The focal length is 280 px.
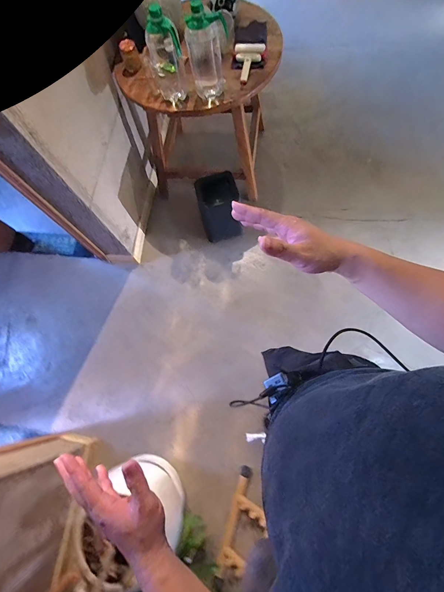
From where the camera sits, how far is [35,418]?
145.4 cm

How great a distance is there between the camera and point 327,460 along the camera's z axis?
0.260 meters

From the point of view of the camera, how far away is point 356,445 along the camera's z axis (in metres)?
0.241

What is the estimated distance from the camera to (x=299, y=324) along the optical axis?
152.5 cm

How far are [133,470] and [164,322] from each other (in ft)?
4.229

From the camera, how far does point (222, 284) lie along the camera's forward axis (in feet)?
5.284

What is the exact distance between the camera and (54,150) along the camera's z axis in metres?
1.014

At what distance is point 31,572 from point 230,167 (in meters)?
2.287

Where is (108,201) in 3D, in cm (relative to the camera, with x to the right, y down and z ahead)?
(-56.3, -47.1, 139.0)

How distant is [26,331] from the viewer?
64.52 inches

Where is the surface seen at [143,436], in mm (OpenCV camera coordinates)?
(-377, 679, 1364)

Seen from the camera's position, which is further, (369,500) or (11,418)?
(11,418)

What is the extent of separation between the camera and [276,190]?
1934 millimetres

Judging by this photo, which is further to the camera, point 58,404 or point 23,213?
point 23,213

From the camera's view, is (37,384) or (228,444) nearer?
(228,444)

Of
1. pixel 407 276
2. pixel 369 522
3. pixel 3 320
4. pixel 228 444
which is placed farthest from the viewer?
pixel 3 320

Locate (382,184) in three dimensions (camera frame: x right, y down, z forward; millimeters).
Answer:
(1012, -705, 1774)

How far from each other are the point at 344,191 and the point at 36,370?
7.004 ft

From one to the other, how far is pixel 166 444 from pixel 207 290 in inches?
32.26

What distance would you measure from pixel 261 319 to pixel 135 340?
70.5 cm

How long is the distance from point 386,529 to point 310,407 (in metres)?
0.186

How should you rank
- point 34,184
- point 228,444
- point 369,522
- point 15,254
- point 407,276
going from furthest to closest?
point 15,254 > point 228,444 > point 34,184 > point 407,276 > point 369,522

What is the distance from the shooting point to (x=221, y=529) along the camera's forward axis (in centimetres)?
121.5
